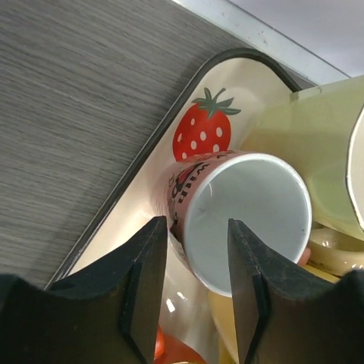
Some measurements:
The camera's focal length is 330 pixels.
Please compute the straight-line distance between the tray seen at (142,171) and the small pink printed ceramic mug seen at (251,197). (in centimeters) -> 7.1 centimeters.
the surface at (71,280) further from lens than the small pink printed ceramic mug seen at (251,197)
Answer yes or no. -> No.
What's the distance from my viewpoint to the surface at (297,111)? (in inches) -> 7.2 inches.
